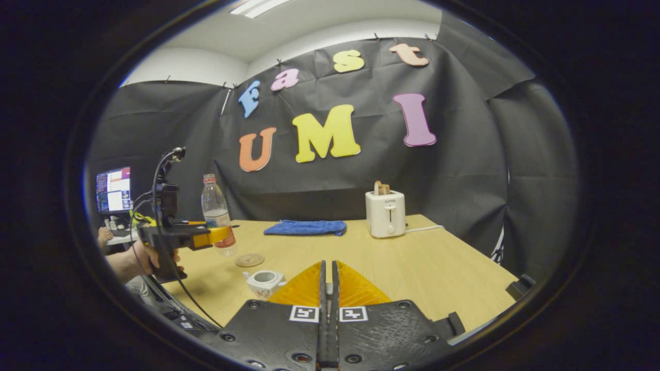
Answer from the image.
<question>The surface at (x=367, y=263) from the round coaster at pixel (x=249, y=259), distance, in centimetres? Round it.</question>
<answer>34 centimetres</answer>
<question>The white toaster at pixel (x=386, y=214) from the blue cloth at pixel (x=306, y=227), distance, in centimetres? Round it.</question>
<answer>35 centimetres</answer>
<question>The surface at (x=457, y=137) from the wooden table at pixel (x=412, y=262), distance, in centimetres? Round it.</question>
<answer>64 centimetres</answer>
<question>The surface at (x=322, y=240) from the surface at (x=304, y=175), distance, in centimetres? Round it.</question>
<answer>42 centimetres</answer>
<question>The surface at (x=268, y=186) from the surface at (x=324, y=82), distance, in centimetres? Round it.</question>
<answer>81 centimetres</answer>
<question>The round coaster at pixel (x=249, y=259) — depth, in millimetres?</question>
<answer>401 millimetres</answer>
